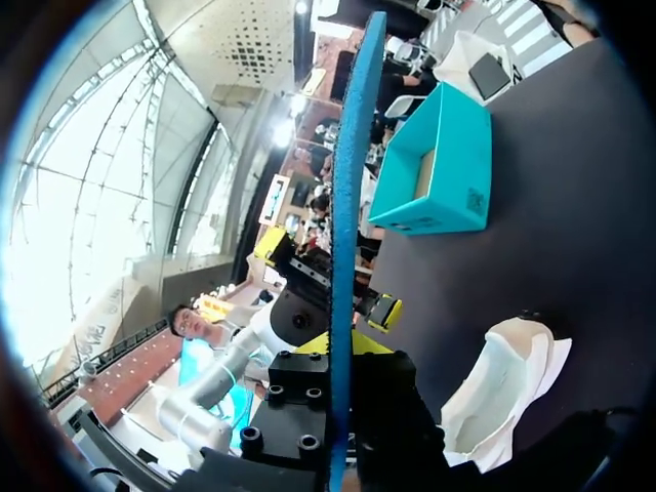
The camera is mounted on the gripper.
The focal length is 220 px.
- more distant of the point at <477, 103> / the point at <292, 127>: The point at <292, 127>.
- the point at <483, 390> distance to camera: 0.178 m.
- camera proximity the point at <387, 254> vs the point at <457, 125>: The point at <457, 125>.
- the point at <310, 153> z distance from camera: 5.861 m.
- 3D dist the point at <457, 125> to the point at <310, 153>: 6.273 m.
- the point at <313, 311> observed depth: 0.233 m.
